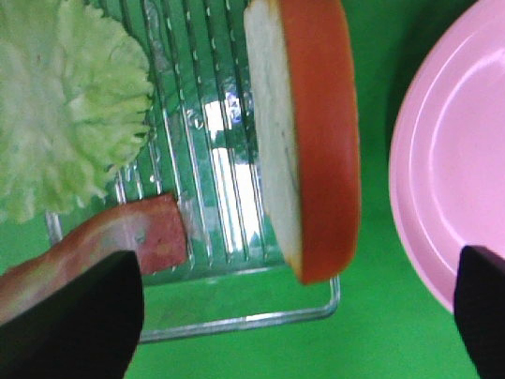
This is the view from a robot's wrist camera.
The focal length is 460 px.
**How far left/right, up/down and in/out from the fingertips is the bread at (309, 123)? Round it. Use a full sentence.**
In the tool frame, the bread at (309, 123) is offset from the fingertips by 0 cm to the right, 4 cm up and 2 cm forward.

